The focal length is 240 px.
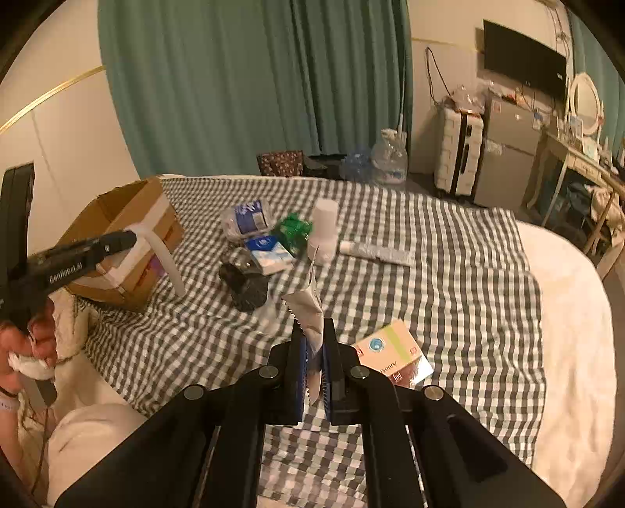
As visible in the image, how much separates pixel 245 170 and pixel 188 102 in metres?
0.622

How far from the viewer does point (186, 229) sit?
0.491 meters

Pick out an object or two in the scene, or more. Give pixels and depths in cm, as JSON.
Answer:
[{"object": "thin silvery sachet", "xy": [307, 309], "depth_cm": 9.8}, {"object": "peach-and-white medicine carton", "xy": [395, 352], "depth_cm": 22.5}, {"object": "blue-and-white tissue pack", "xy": [270, 252], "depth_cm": 36.1}, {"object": "cardboard box", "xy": [135, 210], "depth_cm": 33.1}, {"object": "white tube", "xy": [377, 252], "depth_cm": 34.7}, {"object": "white cylindrical container", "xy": [324, 231], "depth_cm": 32.6}]

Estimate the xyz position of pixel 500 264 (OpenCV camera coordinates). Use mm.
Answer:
(304, 4, 302)

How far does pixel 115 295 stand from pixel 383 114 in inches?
80.40

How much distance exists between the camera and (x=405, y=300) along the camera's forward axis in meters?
0.293

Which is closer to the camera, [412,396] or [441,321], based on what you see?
[412,396]

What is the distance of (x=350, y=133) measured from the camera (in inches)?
73.95

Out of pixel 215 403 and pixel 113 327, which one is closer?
pixel 215 403

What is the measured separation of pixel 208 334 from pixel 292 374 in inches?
10.47

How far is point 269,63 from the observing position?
49.90 inches

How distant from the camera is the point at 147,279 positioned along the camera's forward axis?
0.366m

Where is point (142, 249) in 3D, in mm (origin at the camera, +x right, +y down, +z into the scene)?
(-301, -22, 351)

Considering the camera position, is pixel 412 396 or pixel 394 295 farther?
pixel 394 295

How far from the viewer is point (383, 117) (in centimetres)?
164.9

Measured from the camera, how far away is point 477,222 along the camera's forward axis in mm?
378

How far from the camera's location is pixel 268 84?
53.31 inches

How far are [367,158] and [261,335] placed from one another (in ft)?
5.080
